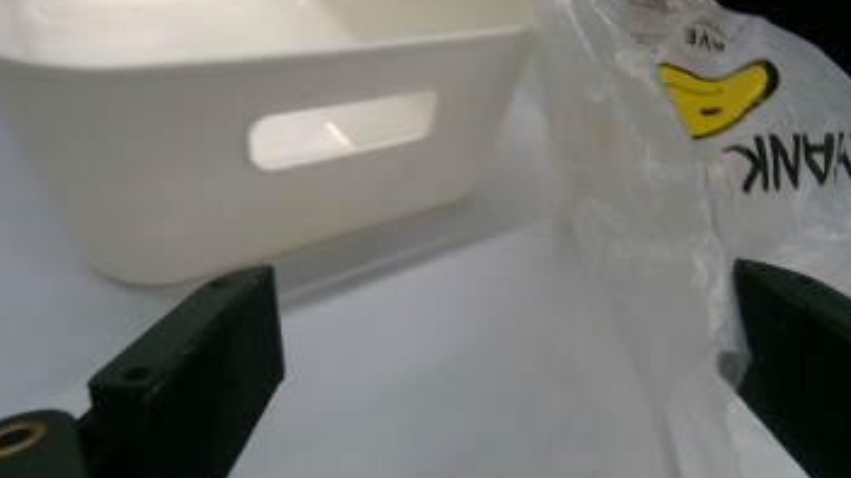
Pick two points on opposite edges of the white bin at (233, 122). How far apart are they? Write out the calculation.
Real size ~ 16.6 cm
Opposite edges: (8, 126), (498, 126)
Apparent size = 498 - 8 = 490 px
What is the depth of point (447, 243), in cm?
24.1
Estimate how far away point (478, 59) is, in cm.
19.1
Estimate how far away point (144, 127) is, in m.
0.141
